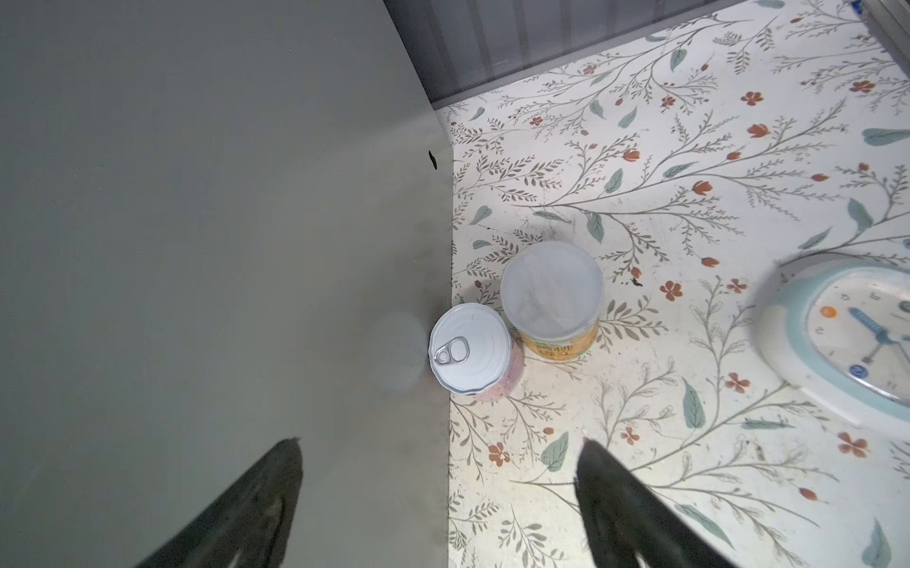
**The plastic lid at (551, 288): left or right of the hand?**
right

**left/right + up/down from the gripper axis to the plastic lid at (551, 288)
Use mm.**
right 89 mm; down 29 mm

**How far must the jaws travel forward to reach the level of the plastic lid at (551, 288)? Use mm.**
151 mm

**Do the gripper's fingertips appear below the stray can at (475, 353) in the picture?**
yes

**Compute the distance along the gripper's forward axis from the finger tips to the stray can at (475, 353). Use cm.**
15 cm

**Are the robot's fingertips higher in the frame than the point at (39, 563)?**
yes

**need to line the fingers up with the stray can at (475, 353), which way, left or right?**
right

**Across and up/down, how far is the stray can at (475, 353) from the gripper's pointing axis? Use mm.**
right 34 mm; down 89 mm

